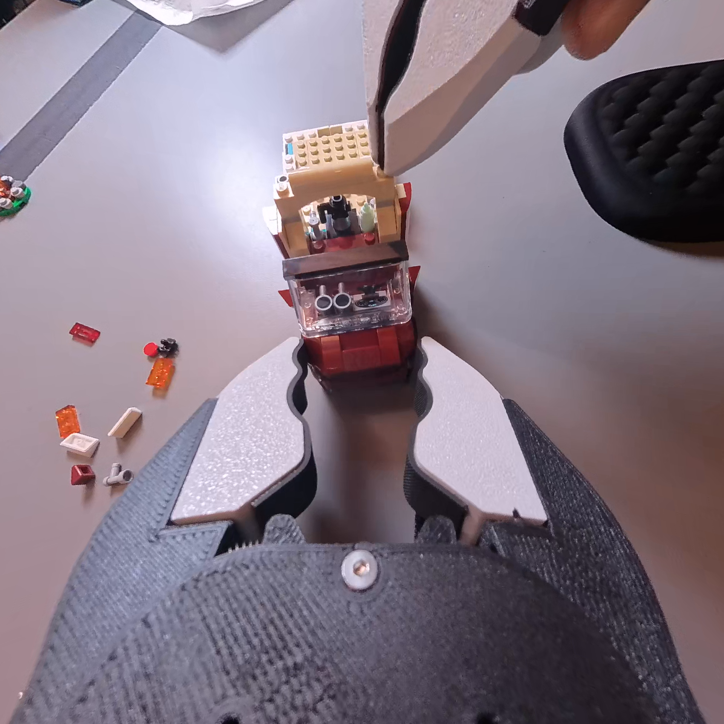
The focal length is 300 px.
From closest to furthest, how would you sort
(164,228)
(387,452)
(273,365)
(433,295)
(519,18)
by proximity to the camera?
(519,18) → (273,365) → (387,452) → (433,295) → (164,228)

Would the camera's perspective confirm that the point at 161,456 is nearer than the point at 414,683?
No

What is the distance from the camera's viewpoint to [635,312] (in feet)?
0.53

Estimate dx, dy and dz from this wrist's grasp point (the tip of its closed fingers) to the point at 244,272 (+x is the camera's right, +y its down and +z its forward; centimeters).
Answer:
(-7.4, -4.8, 4.9)

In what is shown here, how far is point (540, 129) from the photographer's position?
213 millimetres

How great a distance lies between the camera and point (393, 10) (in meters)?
0.08

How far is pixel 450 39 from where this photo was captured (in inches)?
3.03

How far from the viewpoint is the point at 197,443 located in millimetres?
77

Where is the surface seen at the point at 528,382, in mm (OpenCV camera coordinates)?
(85, 11, 155)

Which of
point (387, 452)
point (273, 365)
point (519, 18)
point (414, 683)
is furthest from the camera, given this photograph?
point (387, 452)

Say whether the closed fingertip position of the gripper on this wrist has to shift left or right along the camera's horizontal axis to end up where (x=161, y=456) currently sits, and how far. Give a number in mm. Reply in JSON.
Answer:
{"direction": "left", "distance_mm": 48}

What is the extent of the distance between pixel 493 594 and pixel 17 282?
1.020ft

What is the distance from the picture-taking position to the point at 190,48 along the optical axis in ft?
0.93

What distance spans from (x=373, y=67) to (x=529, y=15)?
0.05 m

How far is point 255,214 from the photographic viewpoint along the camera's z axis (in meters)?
0.21

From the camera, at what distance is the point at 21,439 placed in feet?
0.55

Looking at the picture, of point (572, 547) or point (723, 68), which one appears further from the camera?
point (723, 68)

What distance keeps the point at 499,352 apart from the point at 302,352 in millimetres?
105

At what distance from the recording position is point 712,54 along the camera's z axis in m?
0.22

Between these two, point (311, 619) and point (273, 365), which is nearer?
point (311, 619)

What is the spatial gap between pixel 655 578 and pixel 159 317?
27.7cm

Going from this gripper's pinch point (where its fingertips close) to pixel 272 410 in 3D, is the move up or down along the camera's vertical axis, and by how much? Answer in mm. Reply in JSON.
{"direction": "down", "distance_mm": 23}

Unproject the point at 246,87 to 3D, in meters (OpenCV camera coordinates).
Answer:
(-0.098, -0.233, 0.258)

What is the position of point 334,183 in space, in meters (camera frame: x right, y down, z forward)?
(-0.011, -0.070, 0.119)

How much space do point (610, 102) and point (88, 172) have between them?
373mm

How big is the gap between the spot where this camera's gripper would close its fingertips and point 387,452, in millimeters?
55

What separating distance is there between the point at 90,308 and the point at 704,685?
0.34 metres
